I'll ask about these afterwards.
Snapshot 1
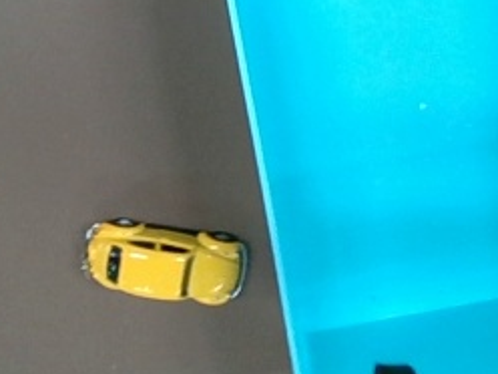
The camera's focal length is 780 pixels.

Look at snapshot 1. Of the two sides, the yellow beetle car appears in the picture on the left.
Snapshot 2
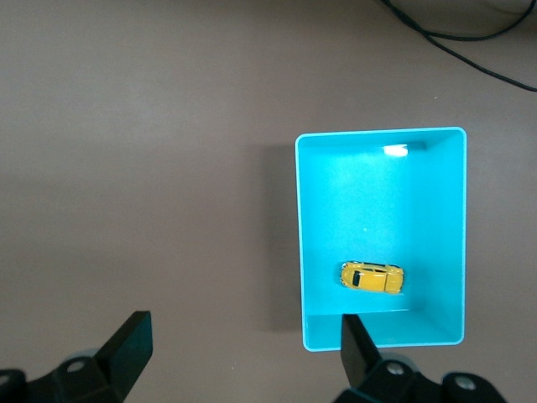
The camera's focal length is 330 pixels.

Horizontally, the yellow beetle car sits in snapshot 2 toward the right.
